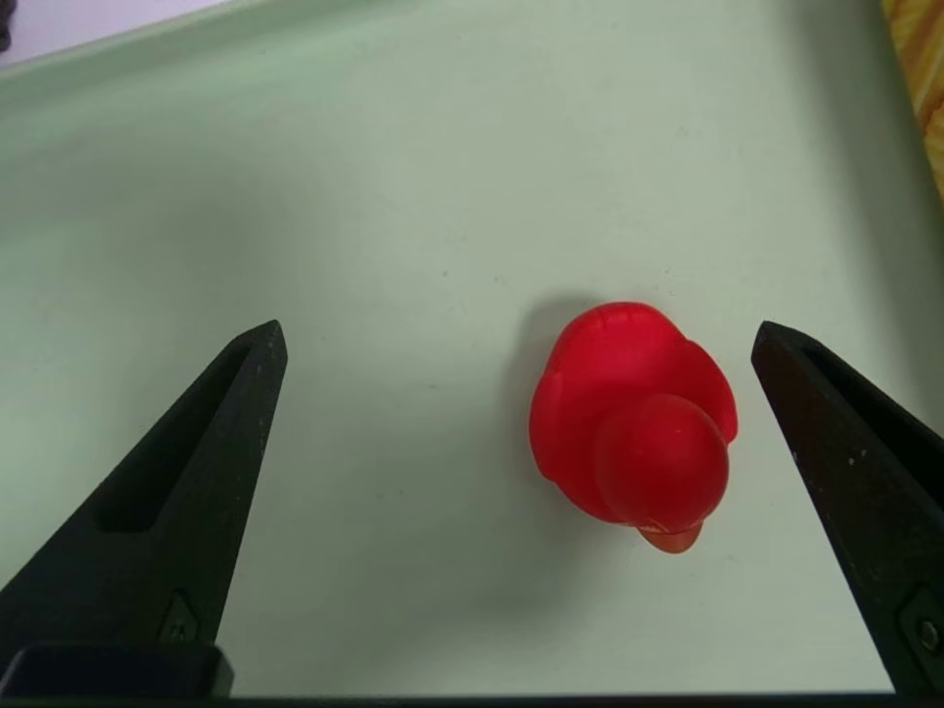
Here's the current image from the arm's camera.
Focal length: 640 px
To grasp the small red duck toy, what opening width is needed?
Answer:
4.3 centimeters.
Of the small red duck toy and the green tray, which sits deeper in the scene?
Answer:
The green tray.
